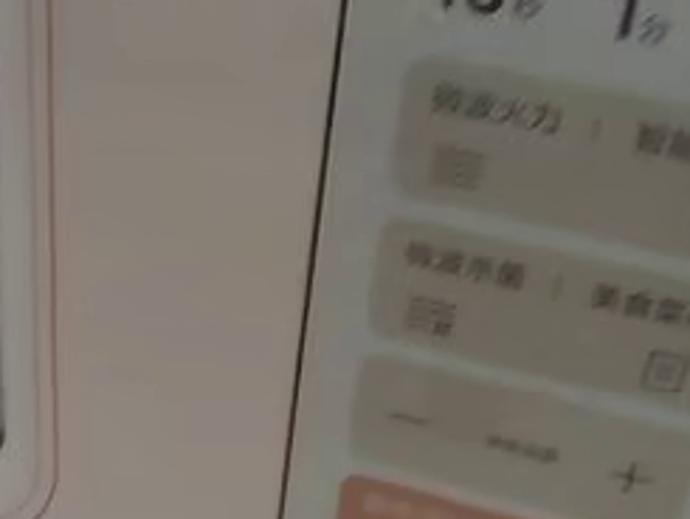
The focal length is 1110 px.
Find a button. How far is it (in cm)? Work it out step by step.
Position in the image: (677, 181)
Opposite edges: (587, 231), (612, 95)
Apparent span = √((612 - 587)² + (231 - 95)²) = 138 px
True span ≈ 2.1 cm
Distance = focal length · true span / apparent span = 1110 · 2.1 / 138 = 16.9 cm
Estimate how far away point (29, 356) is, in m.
0.221
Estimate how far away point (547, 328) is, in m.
0.181
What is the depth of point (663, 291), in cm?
17.2
